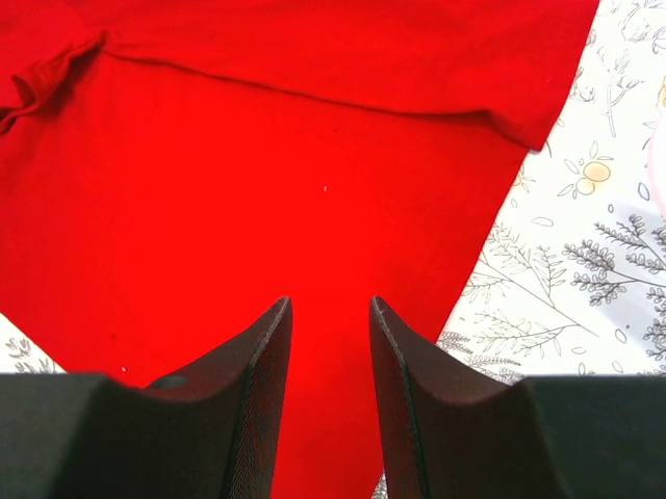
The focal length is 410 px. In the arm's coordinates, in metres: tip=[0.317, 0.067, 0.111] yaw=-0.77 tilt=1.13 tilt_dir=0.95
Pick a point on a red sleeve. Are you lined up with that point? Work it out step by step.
Red sleeve: pixel (495, 57)
Going straight down, the gripper lands at: (381, 323)
Gap right in the image ≈ 0.075 m
Gap up in the image ≈ 0.154 m
Image right, in the arm's axes = (cos(yaw), sin(yaw)) = (cos(-0.77), sin(-0.77)) = (0.718, -0.696)
Image up, in the arm's axes = (-sin(yaw), cos(yaw)) = (0.696, 0.718)
Move = gap right · image right + gap up · image up = 0.075 · (0.718, -0.696) + 0.154 · (0.696, 0.718) = (0.161, 0.058) m
Target = tip + move = (0.317, 0.067) + (0.161, 0.058) = (0.478, 0.125) m
Length of the move = √(0.161² + 0.058²) = 0.171 m
Lined up (within 0.02 m)? 0.171 ≥ 0.02, so no
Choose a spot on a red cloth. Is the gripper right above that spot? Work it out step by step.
Red cloth: pixel (174, 198)
Going straight down, the gripper lands at: (381, 323)
Gap right in the image ≈ -0.152 m
Gap up in the image ≈ 0.095 m
Image right, in the arm's axes = (cos(yaw), sin(yaw)) = (cos(-0.77), sin(-0.77)) = (0.718, -0.696)
Image up, in the arm's axes = (-sin(yaw), cos(yaw)) = (0.696, 0.718)
Move = gap right · image right + gap up · image up = -0.152 · (0.718, -0.696) + 0.095 · (0.696, 0.718) = (-0.043, 0.174) m
Target = tip + move = (0.317, 0.067) + (-0.043, 0.174) = (0.274, 0.241) m
Length of the move = √((-0.043)² + 0.174²) = 0.179 m
Lined up (within 0.02 m)? 0.179 ≥ 0.02, so no
